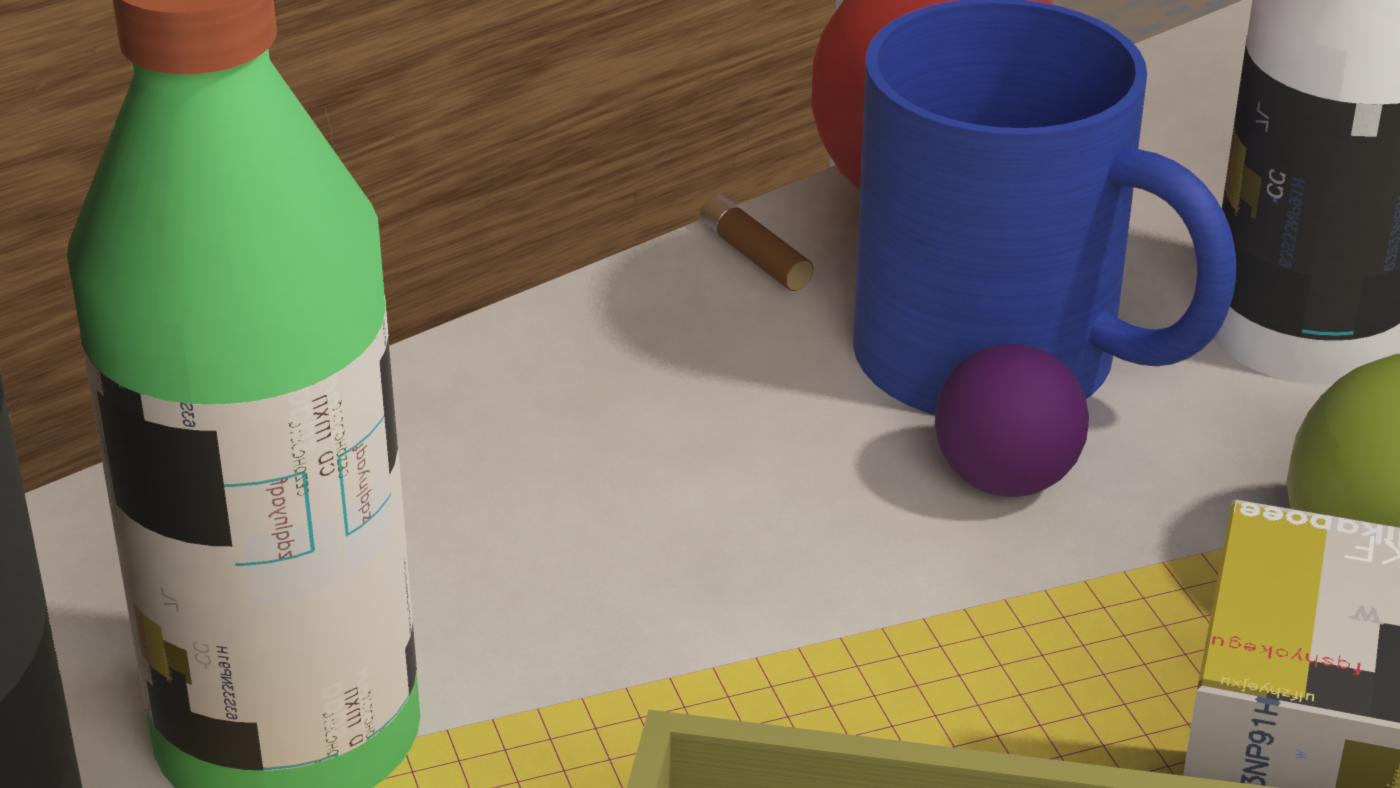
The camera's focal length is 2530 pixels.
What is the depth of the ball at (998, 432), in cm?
64.5
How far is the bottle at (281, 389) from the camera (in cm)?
51.6
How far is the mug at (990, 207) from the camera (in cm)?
68.0
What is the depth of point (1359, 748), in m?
0.49
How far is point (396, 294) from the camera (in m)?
1.03
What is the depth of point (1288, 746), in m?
0.50
